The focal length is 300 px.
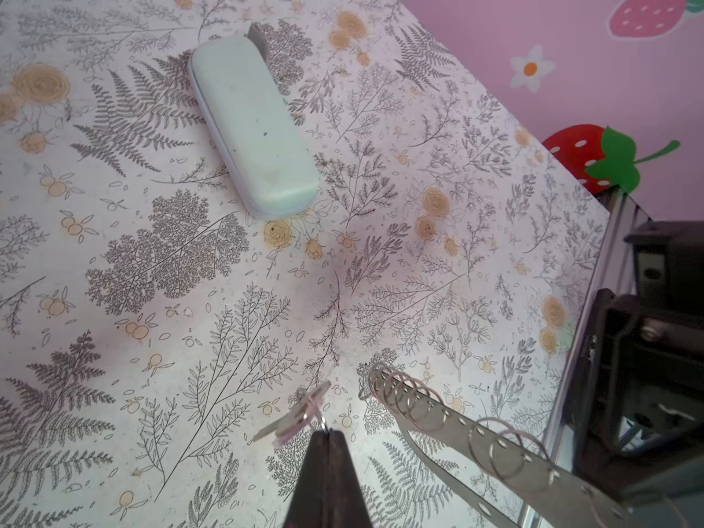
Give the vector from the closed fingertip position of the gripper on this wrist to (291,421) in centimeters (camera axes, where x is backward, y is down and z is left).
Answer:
(-14.6, 6.8, 4.3)

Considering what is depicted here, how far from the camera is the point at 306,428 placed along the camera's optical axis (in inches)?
9.72

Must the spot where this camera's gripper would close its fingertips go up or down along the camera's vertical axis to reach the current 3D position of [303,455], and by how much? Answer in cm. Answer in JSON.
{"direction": "down", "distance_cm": 9.6}

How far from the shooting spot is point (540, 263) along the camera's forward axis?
0.422m

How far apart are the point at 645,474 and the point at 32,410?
1.084ft

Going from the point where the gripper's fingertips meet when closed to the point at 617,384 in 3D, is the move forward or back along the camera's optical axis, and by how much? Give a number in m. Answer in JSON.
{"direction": "forward", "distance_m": 0.043}

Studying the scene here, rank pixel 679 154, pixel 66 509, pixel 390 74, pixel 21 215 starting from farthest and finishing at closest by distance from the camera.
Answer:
pixel 679 154 > pixel 390 74 > pixel 21 215 > pixel 66 509

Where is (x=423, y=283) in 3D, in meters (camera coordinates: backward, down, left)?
(-0.339, 0.022, -0.079)

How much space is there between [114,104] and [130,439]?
10.88 inches

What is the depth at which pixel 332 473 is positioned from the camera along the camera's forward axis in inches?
2.80

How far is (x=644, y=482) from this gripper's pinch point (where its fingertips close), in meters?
0.107

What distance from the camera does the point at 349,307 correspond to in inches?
11.64

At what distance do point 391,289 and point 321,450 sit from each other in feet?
0.811

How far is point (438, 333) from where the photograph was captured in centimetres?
32.7

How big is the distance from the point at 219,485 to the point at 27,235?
0.770 feet

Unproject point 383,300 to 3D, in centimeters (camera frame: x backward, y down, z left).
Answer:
(-31.3, 3.7, -3.2)

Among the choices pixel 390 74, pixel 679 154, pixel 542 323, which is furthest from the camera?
pixel 679 154

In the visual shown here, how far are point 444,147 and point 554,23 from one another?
23.9 centimetres

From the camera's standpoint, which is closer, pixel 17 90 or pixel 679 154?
pixel 17 90

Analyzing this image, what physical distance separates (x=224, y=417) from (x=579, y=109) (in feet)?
2.091

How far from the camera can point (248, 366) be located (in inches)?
9.60

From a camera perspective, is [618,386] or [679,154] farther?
[679,154]

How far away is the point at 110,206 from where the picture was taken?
240mm

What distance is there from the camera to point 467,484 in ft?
0.942

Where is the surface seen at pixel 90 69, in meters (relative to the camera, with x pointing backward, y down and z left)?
(-0.269, -0.173, 0.248)

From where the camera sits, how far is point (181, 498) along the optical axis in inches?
7.84

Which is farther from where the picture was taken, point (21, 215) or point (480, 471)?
point (480, 471)
